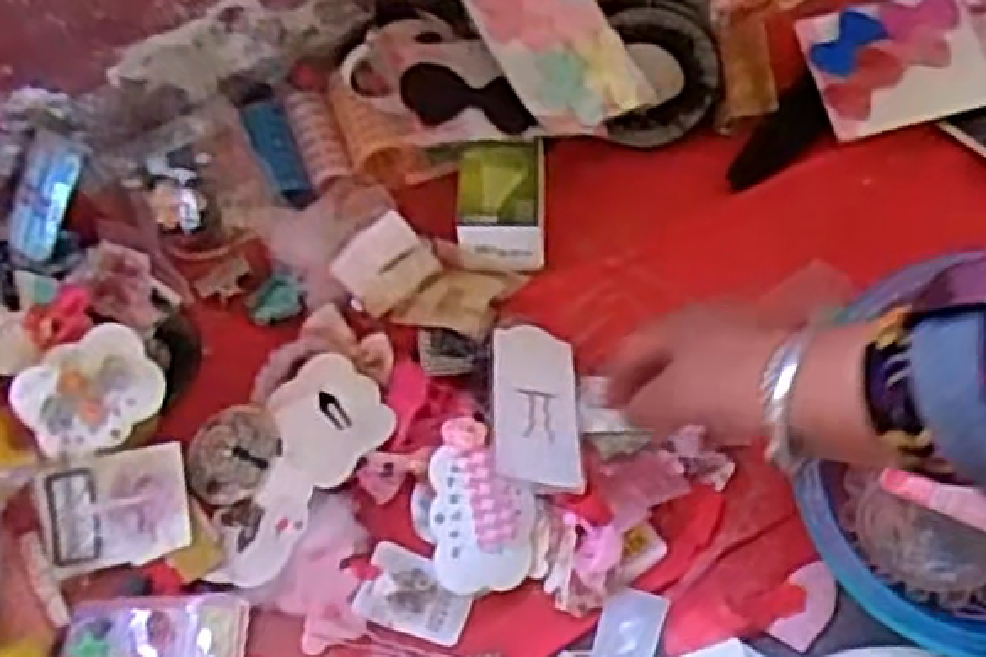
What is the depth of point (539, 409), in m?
0.656
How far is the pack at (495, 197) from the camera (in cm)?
72.2
